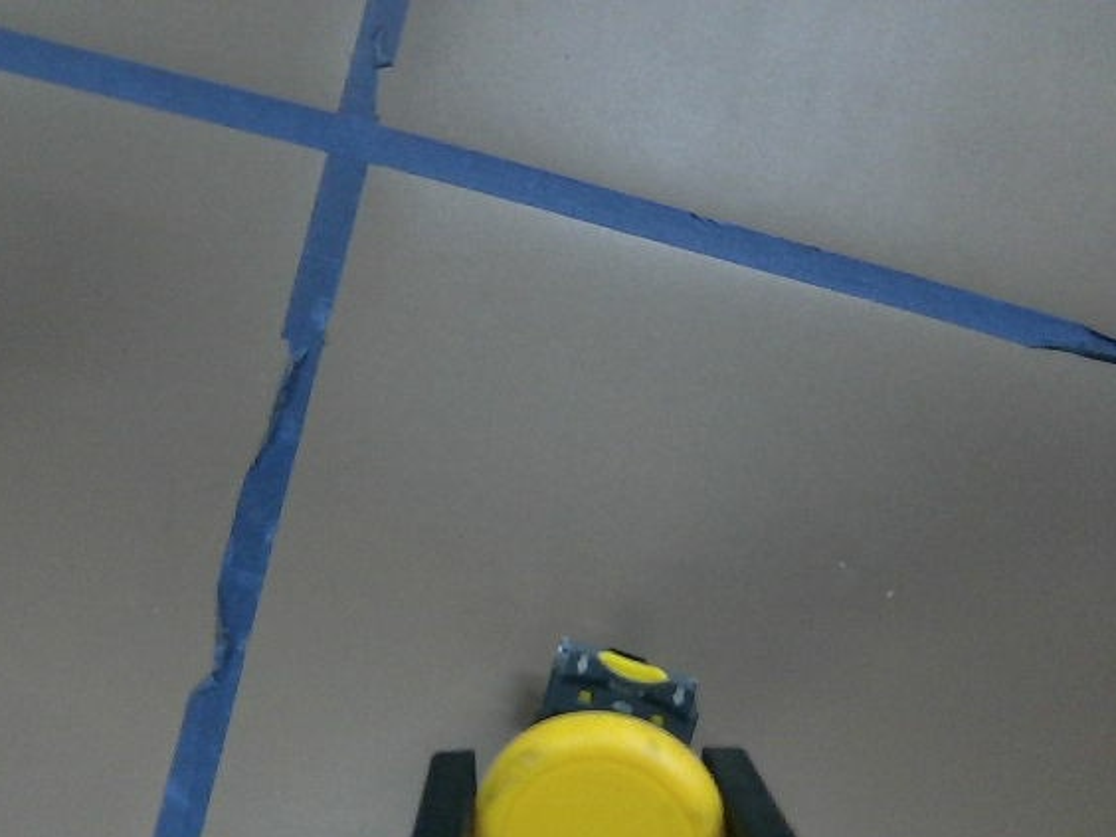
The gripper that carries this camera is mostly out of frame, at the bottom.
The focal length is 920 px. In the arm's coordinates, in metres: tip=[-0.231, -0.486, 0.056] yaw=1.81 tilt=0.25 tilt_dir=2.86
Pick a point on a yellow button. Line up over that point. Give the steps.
Yellow button: pixel (600, 830)
Going straight down, the gripper lands at: (588, 812)
Error right in the image ≈ -0.002 m
Error up in the image ≈ 0.003 m
Image right, in the arm's axes = (cos(yaw), sin(yaw)) = (cos(1.81), sin(1.81)) = (-0.237, 0.972)
Image up, in the arm's axes = (-sin(yaw), cos(yaw)) = (-0.972, -0.237)
Move = error right × image right + error up × image up = -0.002 × (-0.237, 0.972) + 0.003 × (-0.972, -0.237) = (-0.002, -0.003) m
New position = tip + move = (-0.231, -0.486) + (-0.002, -0.003) = (-0.233, -0.489) m
Distance to move = √((-0.002)² + (-0.003)²) = 0.004 m
Lined up already (within 0.02 m)? 0.004 < 0.02, so yes
